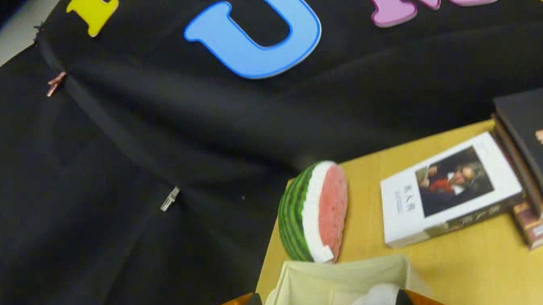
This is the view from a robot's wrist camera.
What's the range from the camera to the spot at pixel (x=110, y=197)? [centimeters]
84.4 centimeters, roughly.
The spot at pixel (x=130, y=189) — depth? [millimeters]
918 millimeters or so.
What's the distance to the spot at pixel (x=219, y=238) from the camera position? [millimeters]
Maybe 1094 millimeters.
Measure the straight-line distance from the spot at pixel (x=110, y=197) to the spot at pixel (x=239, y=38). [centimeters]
Somewhere around 74.8 centimeters.
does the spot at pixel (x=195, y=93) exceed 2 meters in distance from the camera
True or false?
false
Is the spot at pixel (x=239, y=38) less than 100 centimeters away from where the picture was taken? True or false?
true
